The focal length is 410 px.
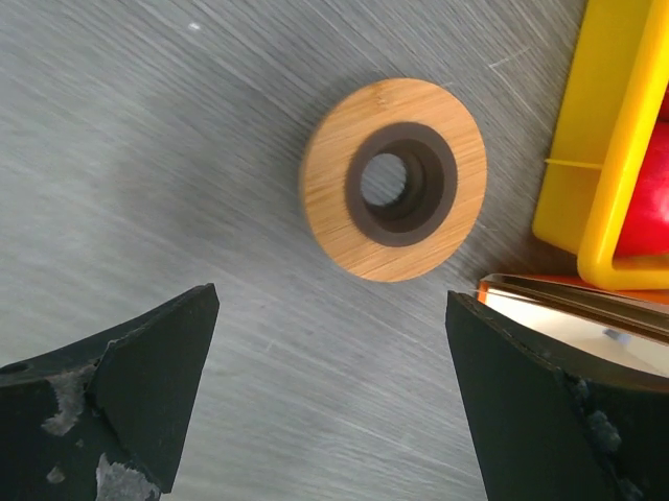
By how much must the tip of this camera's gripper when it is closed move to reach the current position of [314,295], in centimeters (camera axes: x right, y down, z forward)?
(-1.0, 0.8, 8.1)

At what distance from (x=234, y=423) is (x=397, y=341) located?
10.9cm

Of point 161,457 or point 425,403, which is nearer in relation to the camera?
point 161,457

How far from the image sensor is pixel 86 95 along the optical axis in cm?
17.0

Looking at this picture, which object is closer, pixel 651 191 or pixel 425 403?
pixel 651 191

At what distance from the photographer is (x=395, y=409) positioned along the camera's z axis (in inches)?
10.81

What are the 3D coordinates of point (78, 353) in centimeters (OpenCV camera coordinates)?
(-5.4, 2.2, 8.4)

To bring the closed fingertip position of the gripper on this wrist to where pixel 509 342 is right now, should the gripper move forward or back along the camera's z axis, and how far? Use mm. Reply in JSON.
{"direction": "back", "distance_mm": 54}

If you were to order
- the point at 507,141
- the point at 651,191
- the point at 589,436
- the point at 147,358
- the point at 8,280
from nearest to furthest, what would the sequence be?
the point at 589,436
the point at 147,358
the point at 8,280
the point at 651,191
the point at 507,141

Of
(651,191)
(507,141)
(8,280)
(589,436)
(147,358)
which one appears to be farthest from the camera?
(507,141)

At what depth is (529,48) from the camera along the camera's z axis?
0.230m

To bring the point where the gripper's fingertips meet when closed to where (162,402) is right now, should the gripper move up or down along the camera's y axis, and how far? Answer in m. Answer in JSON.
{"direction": "down", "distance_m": 0.022}

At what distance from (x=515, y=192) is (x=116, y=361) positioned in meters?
0.241

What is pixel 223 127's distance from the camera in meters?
0.191

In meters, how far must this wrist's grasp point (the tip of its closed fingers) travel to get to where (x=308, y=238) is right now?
0.076

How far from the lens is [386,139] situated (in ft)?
0.632

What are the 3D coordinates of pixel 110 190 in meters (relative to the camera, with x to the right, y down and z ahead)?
(-0.102, -0.027, 0.183)

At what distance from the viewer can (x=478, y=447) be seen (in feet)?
0.380

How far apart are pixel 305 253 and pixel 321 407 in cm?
10.2

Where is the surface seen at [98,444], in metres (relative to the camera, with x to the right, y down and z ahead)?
(-0.045, 0.037, 0.077)

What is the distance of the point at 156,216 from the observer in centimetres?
19.3

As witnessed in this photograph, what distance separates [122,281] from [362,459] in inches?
7.64

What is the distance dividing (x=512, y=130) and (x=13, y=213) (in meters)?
0.259

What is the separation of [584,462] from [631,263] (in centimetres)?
19.7

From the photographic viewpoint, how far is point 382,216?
217mm

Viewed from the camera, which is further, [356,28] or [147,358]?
[356,28]

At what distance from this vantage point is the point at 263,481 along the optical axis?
256mm
